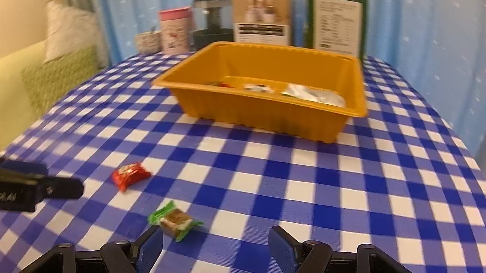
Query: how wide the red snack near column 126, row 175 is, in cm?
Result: 2.2 cm
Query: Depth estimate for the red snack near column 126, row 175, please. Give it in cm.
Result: 25.6 cm
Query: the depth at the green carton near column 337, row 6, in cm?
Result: 36.7 cm
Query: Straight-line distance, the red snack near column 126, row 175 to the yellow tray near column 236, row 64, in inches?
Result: 12.4 in
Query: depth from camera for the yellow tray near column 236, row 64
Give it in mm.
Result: 452 mm
